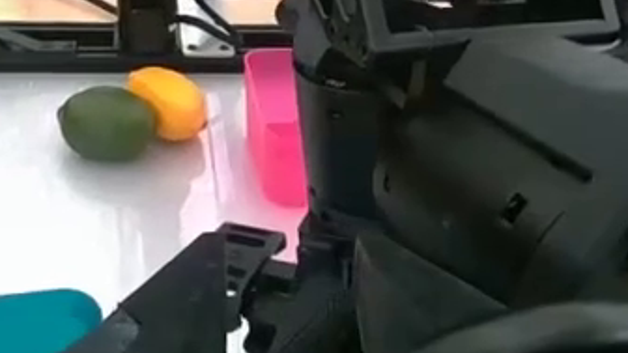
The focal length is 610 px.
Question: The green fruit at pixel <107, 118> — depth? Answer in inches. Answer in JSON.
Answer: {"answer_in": 17.6}

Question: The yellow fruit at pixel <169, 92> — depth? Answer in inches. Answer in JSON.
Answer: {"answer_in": 18.5}

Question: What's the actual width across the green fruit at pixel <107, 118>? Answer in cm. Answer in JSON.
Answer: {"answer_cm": 7.0}

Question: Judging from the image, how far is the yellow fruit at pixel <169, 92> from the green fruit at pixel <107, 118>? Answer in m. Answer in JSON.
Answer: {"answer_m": 0.053}

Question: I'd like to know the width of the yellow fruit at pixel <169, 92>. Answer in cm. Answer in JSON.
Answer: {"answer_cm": 3.8}

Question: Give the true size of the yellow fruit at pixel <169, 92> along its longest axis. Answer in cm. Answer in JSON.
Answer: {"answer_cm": 6.4}

